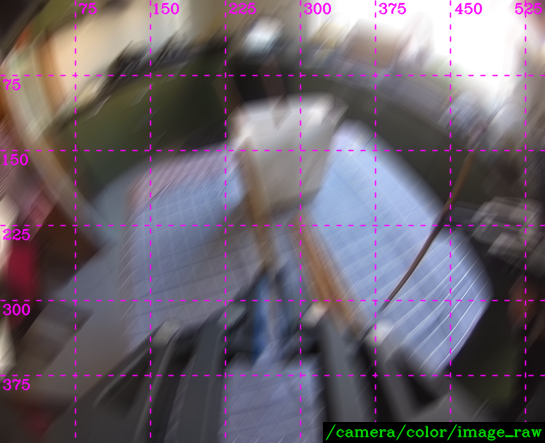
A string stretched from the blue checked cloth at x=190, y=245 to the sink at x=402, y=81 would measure 128.3 cm.
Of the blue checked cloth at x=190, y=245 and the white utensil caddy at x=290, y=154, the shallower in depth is the white utensil caddy.
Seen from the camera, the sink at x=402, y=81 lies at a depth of 79.4 cm.
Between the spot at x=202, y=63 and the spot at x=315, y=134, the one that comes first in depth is the spot at x=315, y=134.
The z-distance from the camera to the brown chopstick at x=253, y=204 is 12.2 cm.
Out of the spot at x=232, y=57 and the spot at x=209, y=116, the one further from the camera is the spot at x=209, y=116.
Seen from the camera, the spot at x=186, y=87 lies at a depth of 132.1 cm.
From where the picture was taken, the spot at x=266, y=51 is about 106.1 cm away.
